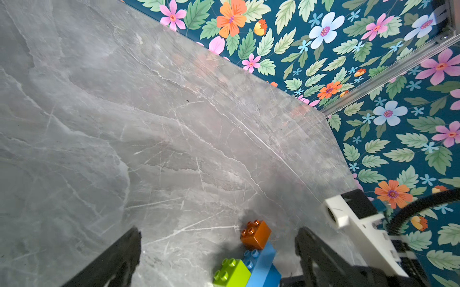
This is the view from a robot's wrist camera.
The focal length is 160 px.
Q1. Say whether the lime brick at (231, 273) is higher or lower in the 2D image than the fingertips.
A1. lower

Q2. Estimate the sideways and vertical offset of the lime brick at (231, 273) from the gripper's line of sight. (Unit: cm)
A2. 1.0 right, 11.5 down

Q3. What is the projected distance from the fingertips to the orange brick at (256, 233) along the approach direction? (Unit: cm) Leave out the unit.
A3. 8.0

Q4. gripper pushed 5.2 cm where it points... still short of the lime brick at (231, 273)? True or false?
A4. false

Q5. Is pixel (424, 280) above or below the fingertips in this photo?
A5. below

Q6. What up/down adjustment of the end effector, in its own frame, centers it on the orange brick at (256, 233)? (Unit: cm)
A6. 11.0 down

